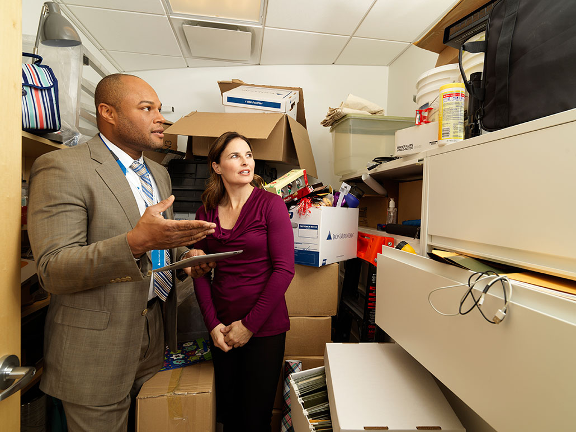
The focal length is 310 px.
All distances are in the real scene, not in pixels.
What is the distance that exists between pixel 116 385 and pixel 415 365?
1053 mm

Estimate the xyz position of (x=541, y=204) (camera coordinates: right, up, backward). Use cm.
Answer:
(49, 2, -60)

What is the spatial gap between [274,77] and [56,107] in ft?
6.32

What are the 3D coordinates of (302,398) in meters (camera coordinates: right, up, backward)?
(0.06, -0.70, -1.19)

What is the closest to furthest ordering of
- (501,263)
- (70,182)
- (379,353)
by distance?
(501,263) < (70,182) < (379,353)

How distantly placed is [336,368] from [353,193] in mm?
1184

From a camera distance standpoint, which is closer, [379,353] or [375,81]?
[379,353]

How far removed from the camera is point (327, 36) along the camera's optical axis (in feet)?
7.26

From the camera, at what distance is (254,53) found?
2.50m

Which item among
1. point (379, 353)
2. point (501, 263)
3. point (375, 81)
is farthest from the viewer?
point (375, 81)

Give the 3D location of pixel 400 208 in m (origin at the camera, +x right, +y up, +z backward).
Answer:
(0.75, 0.05, -2.05)

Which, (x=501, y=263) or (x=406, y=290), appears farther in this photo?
(x=406, y=290)

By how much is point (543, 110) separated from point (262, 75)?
2.41 meters

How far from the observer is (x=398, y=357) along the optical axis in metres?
1.18

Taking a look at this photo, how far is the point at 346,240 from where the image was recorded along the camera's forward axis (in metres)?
1.90

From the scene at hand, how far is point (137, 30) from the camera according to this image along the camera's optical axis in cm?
212

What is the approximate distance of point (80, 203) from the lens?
97 centimetres

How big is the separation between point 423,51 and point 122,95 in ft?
6.48

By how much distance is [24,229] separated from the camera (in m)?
1.33

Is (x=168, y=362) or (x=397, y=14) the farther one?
(x=397, y=14)

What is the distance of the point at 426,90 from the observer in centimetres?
134

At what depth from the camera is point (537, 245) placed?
2.00ft

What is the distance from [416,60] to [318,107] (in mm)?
854
